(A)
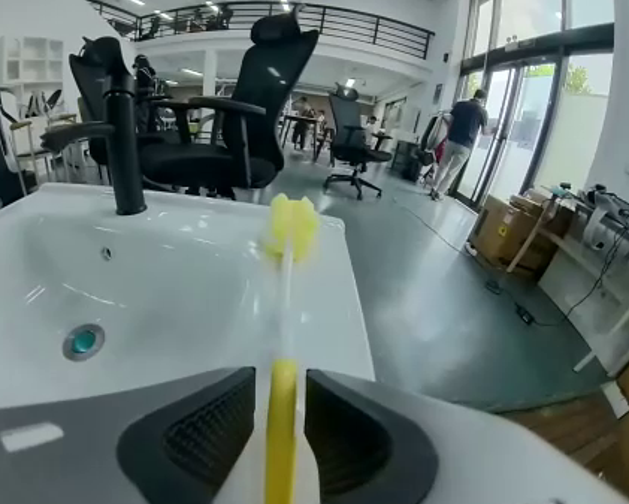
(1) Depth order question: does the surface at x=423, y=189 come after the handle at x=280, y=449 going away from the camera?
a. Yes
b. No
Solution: a
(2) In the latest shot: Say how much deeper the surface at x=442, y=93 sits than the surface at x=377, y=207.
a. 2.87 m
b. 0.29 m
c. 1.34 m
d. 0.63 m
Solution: c
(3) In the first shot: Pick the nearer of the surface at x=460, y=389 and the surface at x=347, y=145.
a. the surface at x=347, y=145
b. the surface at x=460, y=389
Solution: b
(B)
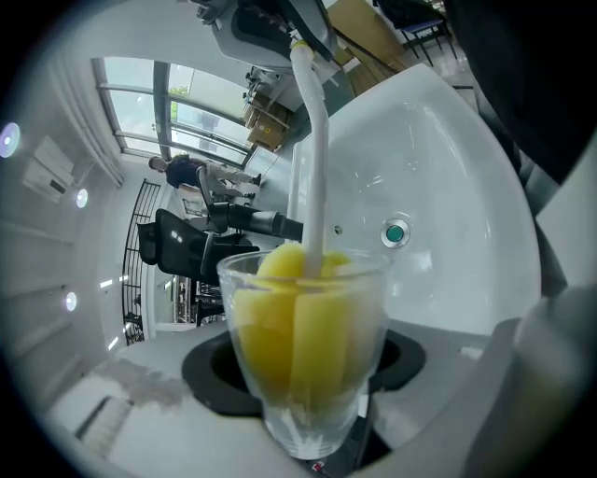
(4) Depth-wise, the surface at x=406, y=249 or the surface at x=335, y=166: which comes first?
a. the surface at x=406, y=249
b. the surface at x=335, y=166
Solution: a
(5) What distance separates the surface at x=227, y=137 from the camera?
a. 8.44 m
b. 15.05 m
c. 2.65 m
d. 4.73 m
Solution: c
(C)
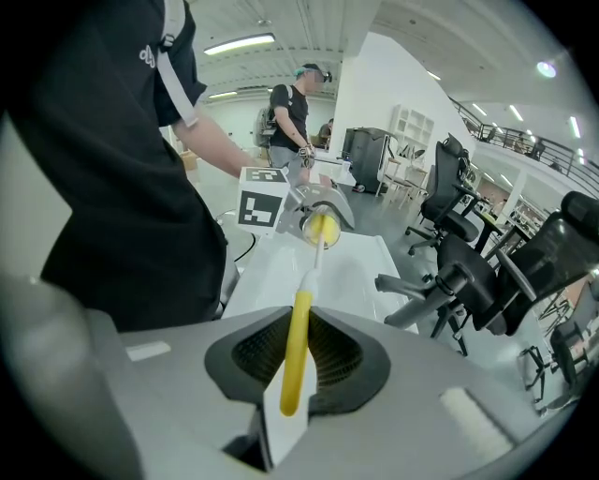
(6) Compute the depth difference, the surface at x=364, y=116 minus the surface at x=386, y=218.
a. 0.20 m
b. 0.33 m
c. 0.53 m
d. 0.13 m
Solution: c
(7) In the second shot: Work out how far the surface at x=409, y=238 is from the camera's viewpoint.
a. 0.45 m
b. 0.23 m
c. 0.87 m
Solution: b
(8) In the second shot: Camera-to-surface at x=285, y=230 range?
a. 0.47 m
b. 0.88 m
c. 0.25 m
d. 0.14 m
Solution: c
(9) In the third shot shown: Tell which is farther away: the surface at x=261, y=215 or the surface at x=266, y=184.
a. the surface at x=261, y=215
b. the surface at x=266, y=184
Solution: a
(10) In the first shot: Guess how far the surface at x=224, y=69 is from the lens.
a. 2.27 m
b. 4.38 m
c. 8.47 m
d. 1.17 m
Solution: b
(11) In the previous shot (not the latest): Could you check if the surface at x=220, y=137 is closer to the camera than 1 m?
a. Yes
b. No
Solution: b
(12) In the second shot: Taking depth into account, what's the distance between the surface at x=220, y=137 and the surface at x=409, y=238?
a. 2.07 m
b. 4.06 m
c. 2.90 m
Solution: b
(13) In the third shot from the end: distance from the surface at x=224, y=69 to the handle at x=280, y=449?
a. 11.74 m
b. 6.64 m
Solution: b
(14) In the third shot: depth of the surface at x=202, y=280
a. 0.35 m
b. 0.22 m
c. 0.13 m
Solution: b
